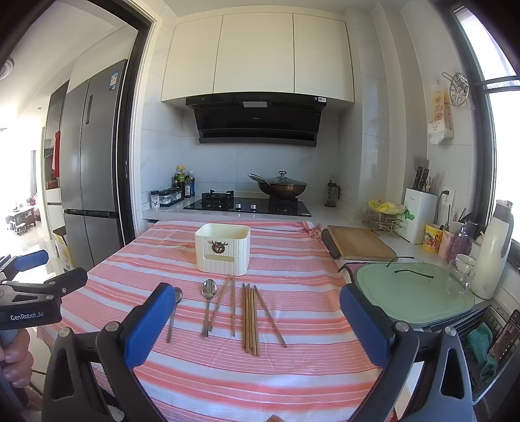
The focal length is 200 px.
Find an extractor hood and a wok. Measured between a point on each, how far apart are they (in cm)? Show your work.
Extractor hood: at (250, 117), depth ≈ 122.6 cm
Wok: at (284, 188), depth ≈ 113.1 cm
Gap in the image plane ≈ 55.9 cm
Depth gap = 122.6 − 113.1 = 9.5 cm
Distance = √(gap in the image plane² + depth gap²) = √(55.9² + 9.5²) = 56.7 cm
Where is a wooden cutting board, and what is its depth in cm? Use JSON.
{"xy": [356, 243], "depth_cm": 66.5}
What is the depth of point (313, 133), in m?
1.260
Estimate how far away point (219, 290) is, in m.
0.521
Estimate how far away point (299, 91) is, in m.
0.968
